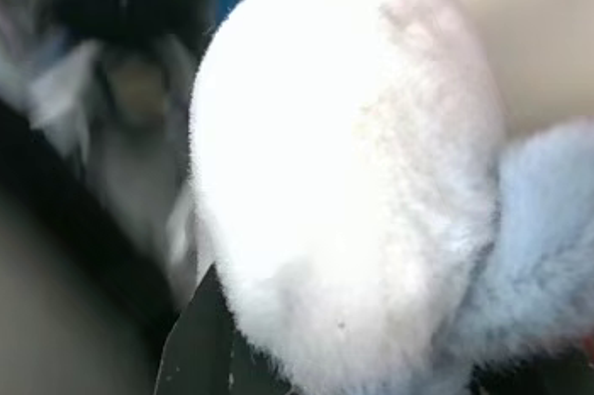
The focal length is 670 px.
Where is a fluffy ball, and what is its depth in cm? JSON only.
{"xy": [348, 160], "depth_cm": 6.2}
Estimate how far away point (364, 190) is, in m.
0.06
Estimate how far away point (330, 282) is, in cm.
6.0
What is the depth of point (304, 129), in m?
0.06
